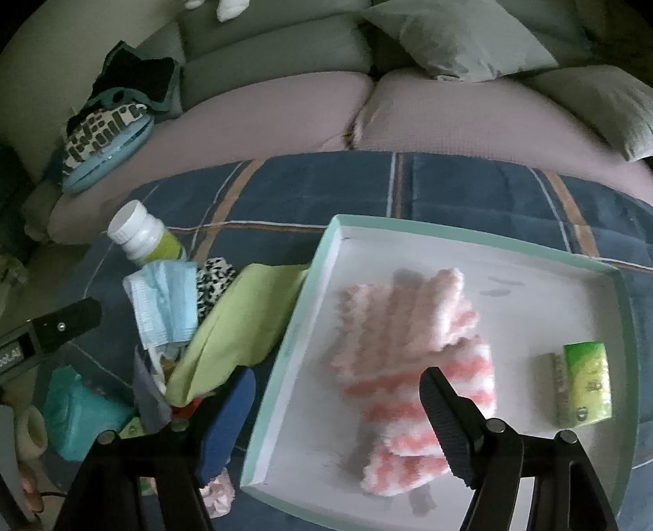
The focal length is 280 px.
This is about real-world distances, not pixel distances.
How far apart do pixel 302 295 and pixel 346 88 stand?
2.116ft

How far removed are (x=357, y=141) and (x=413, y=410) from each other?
42.1 cm

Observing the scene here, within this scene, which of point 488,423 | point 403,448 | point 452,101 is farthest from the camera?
point 452,101

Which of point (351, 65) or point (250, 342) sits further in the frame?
point (351, 65)

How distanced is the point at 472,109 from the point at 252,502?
0.621 meters

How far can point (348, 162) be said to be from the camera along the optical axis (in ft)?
1.129

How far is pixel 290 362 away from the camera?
0.194 metres

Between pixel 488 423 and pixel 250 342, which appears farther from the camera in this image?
pixel 250 342

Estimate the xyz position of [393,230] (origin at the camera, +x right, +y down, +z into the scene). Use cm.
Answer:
(5.8, -3.1, 23.4)

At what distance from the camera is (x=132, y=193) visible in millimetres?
489

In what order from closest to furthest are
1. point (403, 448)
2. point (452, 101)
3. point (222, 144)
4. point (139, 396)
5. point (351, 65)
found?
1. point (403, 448)
2. point (139, 396)
3. point (452, 101)
4. point (222, 144)
5. point (351, 65)

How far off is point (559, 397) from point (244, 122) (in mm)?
692

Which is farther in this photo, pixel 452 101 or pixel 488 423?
pixel 452 101

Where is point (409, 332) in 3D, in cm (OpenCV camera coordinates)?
(5.4, 4.3, 17.0)

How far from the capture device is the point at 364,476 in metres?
0.134

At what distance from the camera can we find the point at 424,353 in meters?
0.145

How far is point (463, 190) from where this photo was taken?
27.5 cm

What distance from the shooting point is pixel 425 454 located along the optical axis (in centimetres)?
11.1

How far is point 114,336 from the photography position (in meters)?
0.263

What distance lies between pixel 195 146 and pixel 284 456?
0.628 meters

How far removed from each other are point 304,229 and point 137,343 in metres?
0.229

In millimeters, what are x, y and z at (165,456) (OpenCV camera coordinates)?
(-46, 51, 54)

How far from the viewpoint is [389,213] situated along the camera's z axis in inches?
10.73
